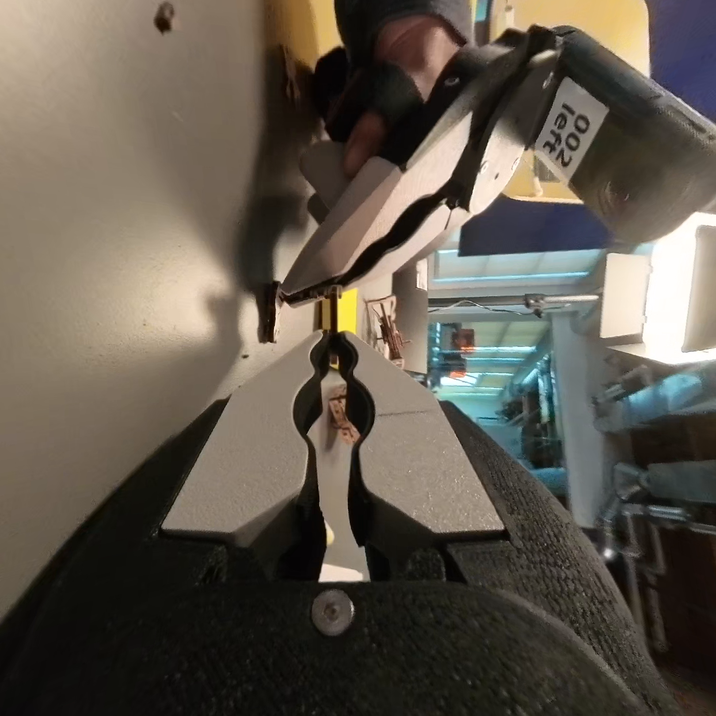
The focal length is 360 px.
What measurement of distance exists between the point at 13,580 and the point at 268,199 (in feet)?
0.460

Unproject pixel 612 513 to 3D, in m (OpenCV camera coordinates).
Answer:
(2.828, 1.763, 4.167)

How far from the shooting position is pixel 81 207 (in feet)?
0.219

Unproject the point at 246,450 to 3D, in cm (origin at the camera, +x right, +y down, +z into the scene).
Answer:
(-2.6, 2.1, 7.9)

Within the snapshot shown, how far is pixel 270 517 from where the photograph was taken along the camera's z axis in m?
0.065

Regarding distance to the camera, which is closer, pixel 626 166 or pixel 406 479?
pixel 406 479

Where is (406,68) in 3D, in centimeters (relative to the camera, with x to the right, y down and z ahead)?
(2.0, -12.3, 15.7)

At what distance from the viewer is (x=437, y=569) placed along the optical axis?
0.193 ft

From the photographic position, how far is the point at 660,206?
0.514 feet

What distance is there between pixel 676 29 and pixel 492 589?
193.2 centimetres

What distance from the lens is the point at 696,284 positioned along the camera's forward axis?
532mm

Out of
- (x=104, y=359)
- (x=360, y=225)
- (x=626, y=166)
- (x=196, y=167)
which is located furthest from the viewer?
(x=626, y=166)

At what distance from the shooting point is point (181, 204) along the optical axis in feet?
0.313

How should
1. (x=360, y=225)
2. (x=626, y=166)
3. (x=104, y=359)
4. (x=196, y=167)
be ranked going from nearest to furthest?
(x=104, y=359) → (x=196, y=167) → (x=360, y=225) → (x=626, y=166)

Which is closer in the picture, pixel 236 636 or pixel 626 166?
pixel 236 636

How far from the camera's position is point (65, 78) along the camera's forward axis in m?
0.064

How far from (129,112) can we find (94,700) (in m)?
0.106

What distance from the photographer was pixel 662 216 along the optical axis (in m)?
0.158

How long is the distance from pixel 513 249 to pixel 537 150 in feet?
7.727

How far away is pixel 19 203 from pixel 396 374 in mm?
91

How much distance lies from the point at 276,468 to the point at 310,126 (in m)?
0.194

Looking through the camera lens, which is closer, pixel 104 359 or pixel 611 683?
pixel 611 683

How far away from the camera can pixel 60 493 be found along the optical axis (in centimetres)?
6.3
